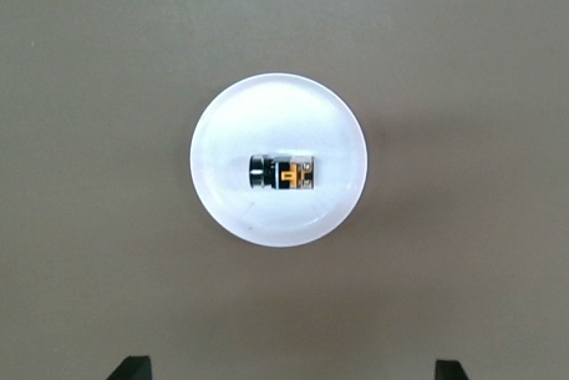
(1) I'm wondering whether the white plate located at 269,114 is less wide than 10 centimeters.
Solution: no
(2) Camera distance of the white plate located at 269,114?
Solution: It's about 50.5 centimeters away.
